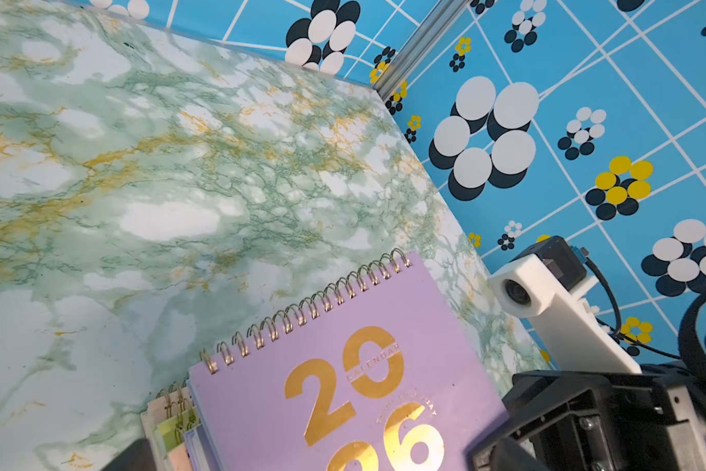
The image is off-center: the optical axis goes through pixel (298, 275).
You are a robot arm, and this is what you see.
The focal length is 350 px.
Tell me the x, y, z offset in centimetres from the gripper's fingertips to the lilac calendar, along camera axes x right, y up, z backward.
(1.6, -2.5, -9.0)

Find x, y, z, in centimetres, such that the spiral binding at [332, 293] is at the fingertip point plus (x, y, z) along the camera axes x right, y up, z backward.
(1.0, 3.2, -10.8)

